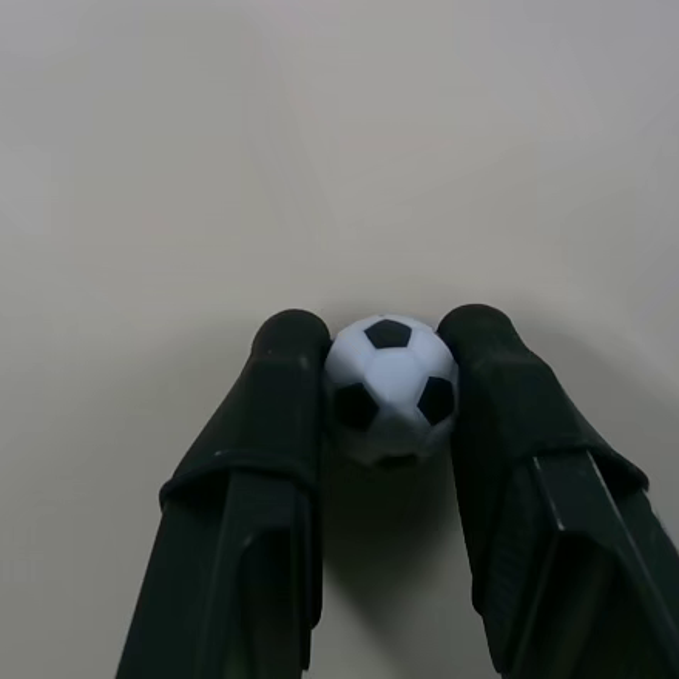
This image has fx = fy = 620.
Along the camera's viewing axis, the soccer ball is eight centimetres out.
